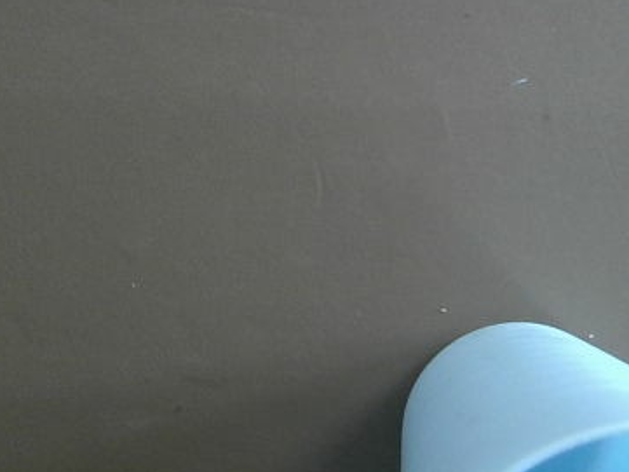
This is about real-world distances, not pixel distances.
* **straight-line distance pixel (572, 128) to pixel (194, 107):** 9.5 cm.
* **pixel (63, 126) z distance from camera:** 19.9 cm.
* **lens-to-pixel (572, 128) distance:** 20.2 cm.
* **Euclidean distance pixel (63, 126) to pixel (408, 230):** 8.9 cm.
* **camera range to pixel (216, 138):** 20.1 cm.
